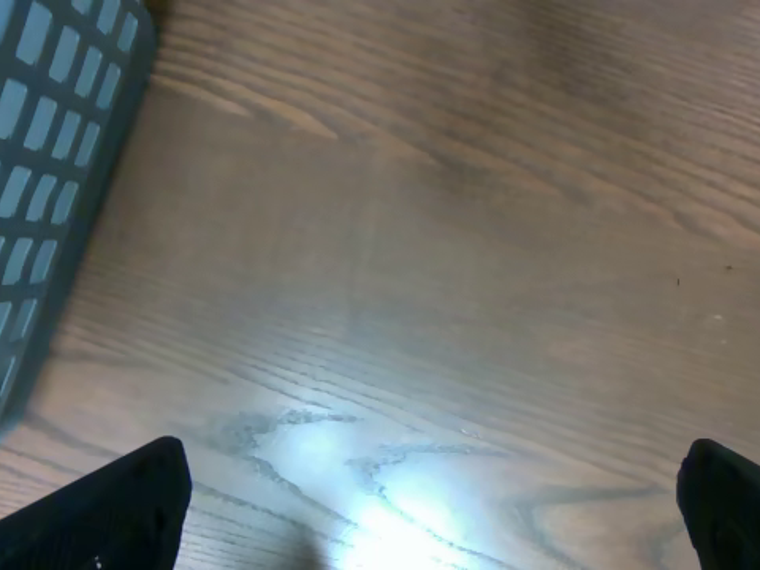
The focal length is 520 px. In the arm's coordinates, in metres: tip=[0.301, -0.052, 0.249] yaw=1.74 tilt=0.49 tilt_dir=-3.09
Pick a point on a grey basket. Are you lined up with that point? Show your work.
Grey basket: at (37, 64)
Where the gripper would land: (409, 344)
Offset right in the image: about -0.177 m
Offset up in the image: about 0.139 m
Image right, in the arm's axes = (cos(yaw), sin(yaw)) = (cos(1.74), sin(1.74)) = (-0.168, 0.986)
Image up, in the arm's axes = (-sin(yaw), cos(yaw)) = (-0.986, -0.168)
Move = offset right * image right + offset up * image up = -0.177 * (-0.168, 0.986) + 0.139 * (-0.986, -0.168) = (-0.107, -0.198) m
New position = tip + move = (0.301, -0.052) + (-0.107, -0.198) = (0.194, -0.250) m
Length of the move = sqrt((-0.107)^2 + (-0.198)^2) = 0.225 m
Lined up (within 0.02 m)? 0.225 >= 0.02, so no
